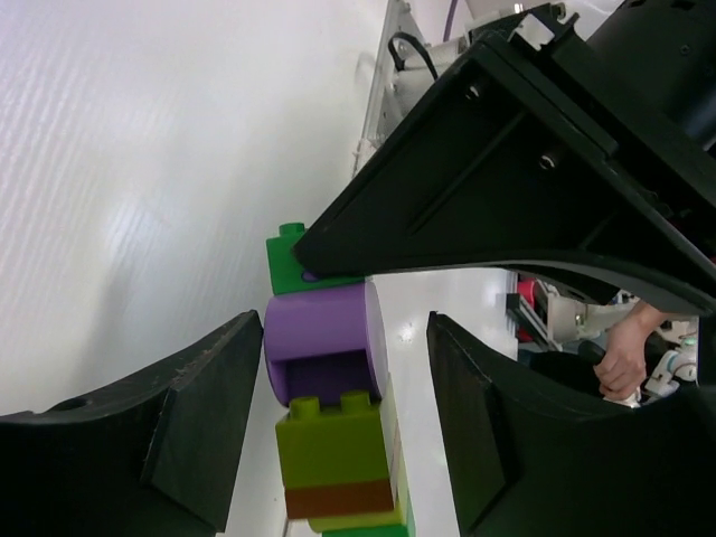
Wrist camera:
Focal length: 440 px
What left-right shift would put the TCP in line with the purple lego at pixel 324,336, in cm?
Left: 0.4 cm.

